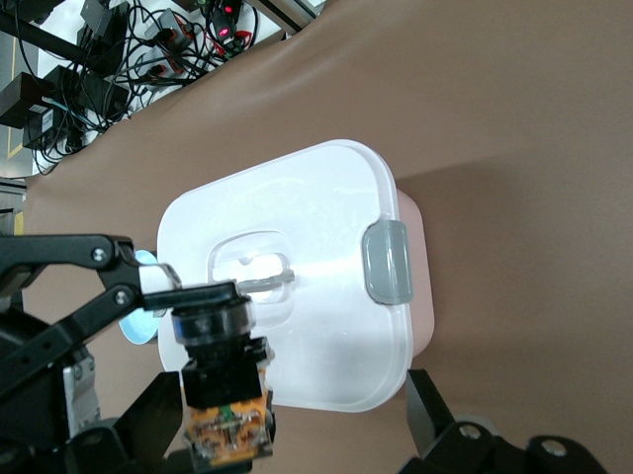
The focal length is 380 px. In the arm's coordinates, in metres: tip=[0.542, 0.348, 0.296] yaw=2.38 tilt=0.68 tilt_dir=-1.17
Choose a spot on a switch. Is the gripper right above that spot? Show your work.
Switch: at (226, 396)
Going straight down, the gripper lands at: (476, 322)
Offset right in the picture ~ -0.024 m
Offset up in the picture ~ -0.007 m
Picture right, in the arm's axes = (cos(yaw), sin(yaw)) = (cos(2.38), sin(2.38)) = (-0.724, 0.690)
Picture up, in the arm's axes = (-sin(yaw), cos(yaw)) = (-0.690, -0.724)
Move = offset right * picture right + offset up * picture up = -0.024 * (-0.724, 0.690) + (-0.007) * (-0.690, -0.724) = (0.022, -0.011) m
Target = tip + move = (0.542, 0.348) + (0.022, -0.011) = (0.564, 0.337) m
Distance to move = sqrt(0.022**2 + (-0.011)**2) = 0.025 m
Lined up (within 0.02 m)? 0.025 >= 0.02, so no
